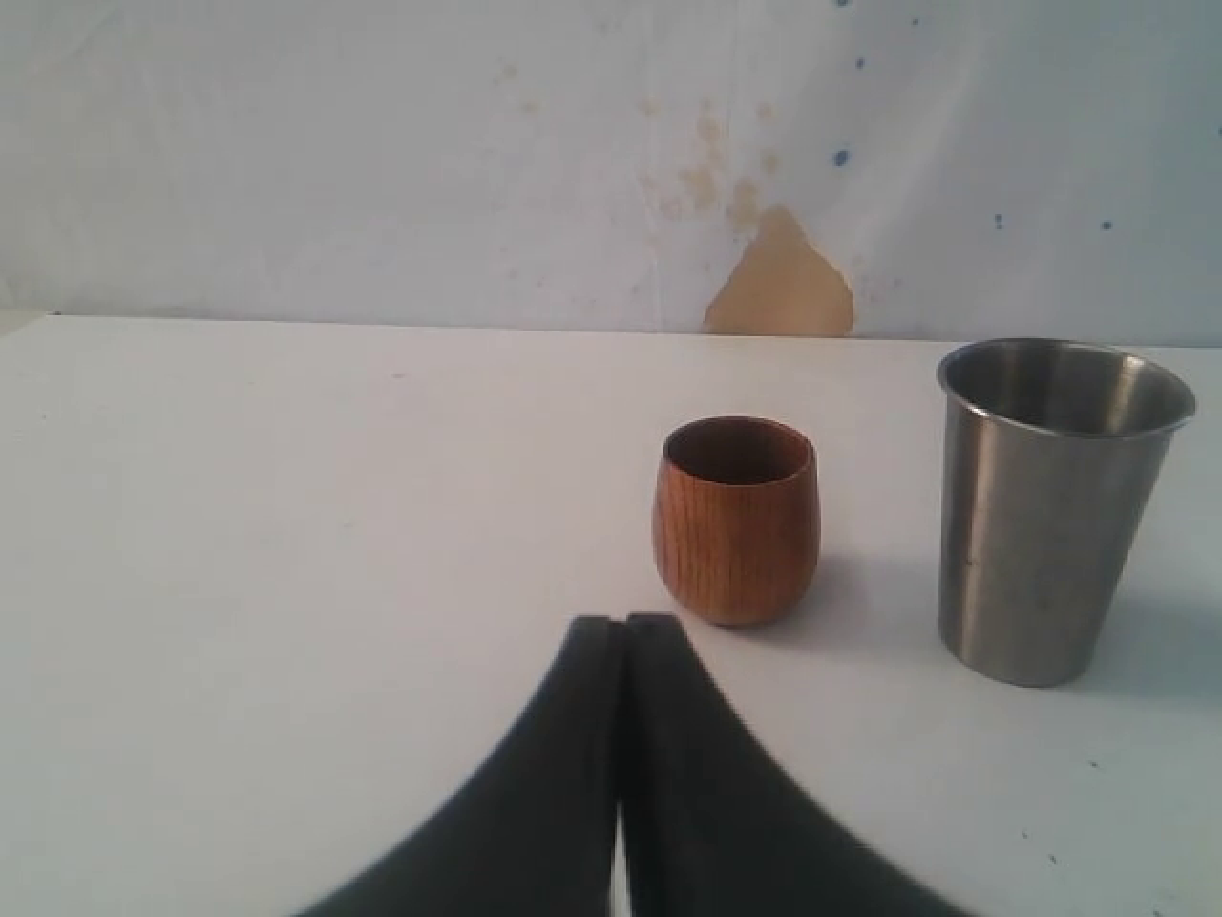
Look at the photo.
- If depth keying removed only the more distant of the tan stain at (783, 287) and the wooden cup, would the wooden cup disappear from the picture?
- no
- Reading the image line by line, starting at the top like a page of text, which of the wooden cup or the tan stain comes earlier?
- the tan stain
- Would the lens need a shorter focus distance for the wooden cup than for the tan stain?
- yes
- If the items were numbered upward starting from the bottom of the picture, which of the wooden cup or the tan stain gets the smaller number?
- the wooden cup
